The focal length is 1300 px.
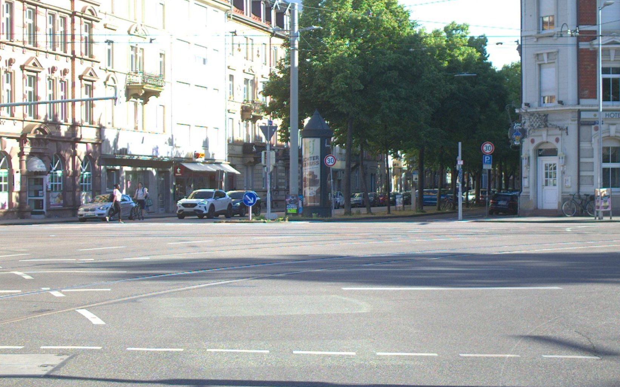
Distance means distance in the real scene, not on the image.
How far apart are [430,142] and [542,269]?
5854cm

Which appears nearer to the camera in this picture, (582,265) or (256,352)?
(256,352)

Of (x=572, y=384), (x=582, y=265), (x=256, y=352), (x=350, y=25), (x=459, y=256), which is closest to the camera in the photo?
(x=572, y=384)

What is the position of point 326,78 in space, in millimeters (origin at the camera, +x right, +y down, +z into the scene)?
(861, -6072, 68698)

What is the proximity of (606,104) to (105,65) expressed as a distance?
3086 cm

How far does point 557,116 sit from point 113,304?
152 feet

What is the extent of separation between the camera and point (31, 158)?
67.4 m

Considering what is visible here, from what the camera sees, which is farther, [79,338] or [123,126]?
[123,126]

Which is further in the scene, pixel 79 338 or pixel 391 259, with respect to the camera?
pixel 391 259

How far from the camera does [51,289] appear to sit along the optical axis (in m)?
16.6

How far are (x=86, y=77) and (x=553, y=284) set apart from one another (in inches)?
2300

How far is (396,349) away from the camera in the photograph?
11.3 m

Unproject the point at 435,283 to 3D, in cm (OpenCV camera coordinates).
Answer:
(175, 125, 1808)

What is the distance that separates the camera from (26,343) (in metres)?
11.1

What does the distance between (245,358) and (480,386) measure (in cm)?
202

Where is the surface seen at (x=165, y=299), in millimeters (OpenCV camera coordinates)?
(-1695, 1242, 15172)

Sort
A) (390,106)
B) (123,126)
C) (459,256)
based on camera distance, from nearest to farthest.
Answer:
(459,256), (390,106), (123,126)

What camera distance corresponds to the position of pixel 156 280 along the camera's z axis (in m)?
18.1

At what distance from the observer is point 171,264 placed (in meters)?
21.2

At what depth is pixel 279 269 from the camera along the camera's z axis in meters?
20.2

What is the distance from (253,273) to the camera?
1949 cm

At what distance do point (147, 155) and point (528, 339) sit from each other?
68.1m

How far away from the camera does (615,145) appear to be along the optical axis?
58.1 meters
